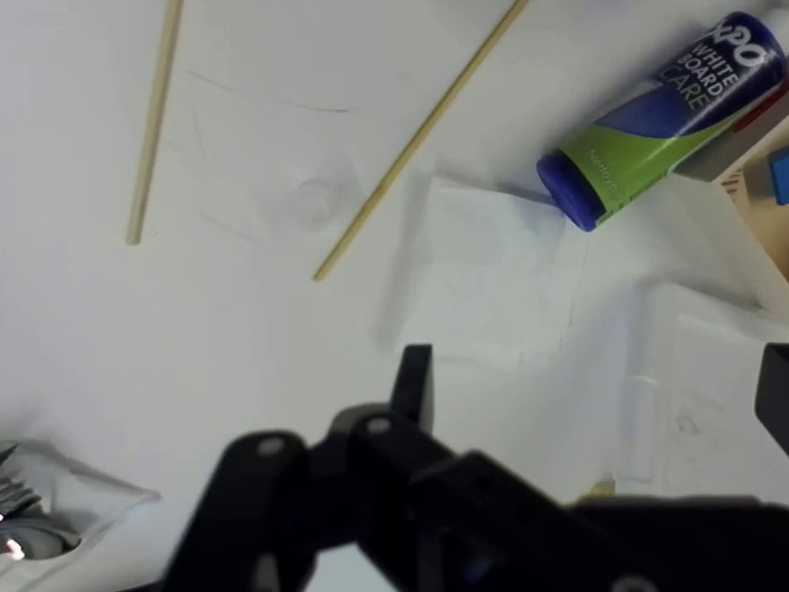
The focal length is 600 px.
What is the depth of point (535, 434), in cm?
43.6
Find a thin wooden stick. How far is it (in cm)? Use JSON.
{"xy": [499, 31], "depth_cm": 34.0}
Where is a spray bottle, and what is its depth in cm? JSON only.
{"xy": [711, 83], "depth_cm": 32.7}
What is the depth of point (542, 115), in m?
0.36
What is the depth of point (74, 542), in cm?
39.3
